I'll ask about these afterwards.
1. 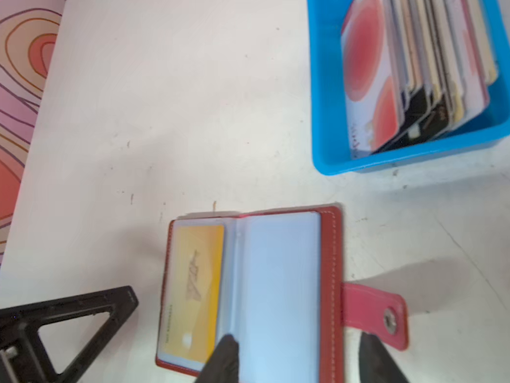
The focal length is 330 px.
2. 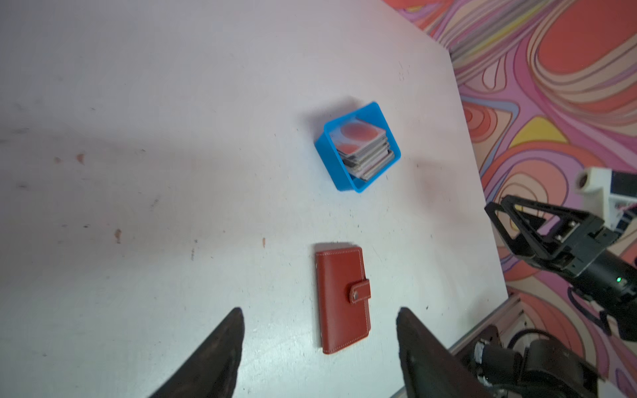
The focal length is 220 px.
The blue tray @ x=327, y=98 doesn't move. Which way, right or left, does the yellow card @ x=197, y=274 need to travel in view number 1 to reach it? right
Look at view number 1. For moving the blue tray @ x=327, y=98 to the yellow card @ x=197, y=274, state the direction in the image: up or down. down
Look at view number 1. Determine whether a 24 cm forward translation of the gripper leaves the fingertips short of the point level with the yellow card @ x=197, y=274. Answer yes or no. no
